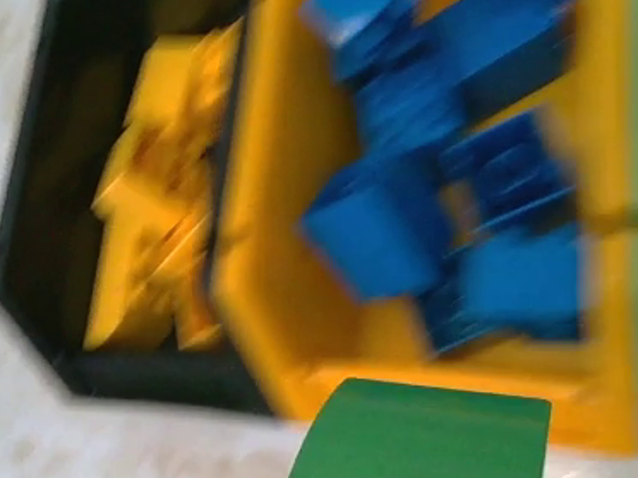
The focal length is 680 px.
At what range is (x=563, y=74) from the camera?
0.250 m

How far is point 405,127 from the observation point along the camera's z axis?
0.235 meters

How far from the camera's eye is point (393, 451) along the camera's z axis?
8.6 centimetres

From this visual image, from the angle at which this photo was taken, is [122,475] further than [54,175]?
Yes

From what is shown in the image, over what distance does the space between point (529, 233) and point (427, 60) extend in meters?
0.074

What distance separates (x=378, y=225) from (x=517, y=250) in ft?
0.165

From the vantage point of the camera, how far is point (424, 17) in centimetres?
26.1

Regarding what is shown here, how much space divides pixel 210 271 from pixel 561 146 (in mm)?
133

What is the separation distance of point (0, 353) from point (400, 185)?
27.8 centimetres

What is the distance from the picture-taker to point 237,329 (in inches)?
8.54

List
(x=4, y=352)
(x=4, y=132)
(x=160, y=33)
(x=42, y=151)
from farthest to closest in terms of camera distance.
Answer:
(x=4, y=132) → (x=4, y=352) → (x=160, y=33) → (x=42, y=151)

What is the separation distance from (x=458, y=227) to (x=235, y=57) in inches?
3.86

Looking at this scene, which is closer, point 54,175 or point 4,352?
point 54,175

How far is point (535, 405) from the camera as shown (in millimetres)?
89

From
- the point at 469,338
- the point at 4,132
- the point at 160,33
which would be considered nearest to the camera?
the point at 469,338

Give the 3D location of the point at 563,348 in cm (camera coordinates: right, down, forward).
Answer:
(8.2, 3.7, 21.9)

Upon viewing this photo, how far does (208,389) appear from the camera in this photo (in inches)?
9.92

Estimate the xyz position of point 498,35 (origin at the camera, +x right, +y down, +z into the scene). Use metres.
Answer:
(0.063, -0.071, 0.234)

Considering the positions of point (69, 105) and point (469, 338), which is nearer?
point (469, 338)

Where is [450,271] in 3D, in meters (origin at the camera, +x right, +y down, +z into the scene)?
(0.045, 0.011, 0.228)

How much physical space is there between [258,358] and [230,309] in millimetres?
21

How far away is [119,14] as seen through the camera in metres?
0.303

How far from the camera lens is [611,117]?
0.530 feet
